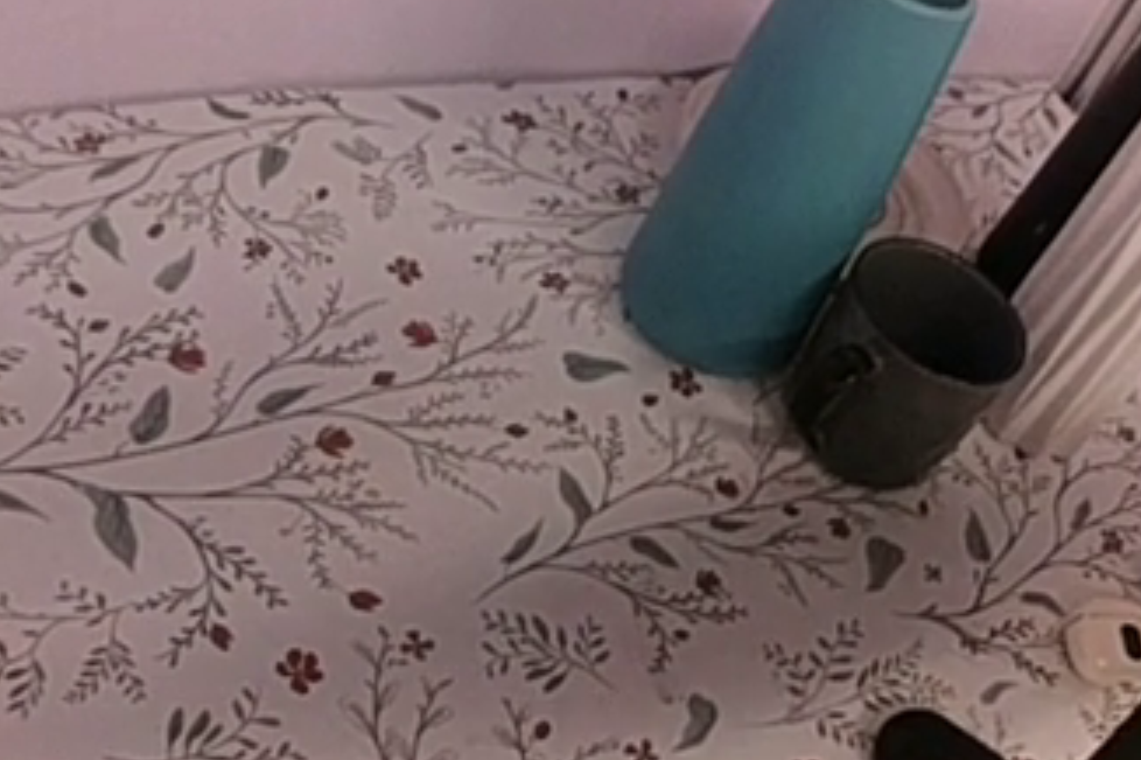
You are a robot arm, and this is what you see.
Prompt: Suppose a half-photo thumbnail must include the dark mug located at (925, 383). Which half, left or right, should it show?
Response: Right

Prompt: In a y-up frame laid over the photo, is the y component of the offset vector from the dark mug located at (925, 383) toward the teal vase located at (785, 173) positive or negative?
Response: Positive

Prompt: In top-left-origin pixel coordinates, is the y of the teal vase located at (785, 173) minus the y of the dark mug located at (925, 383) negative or positive?
Response: Negative

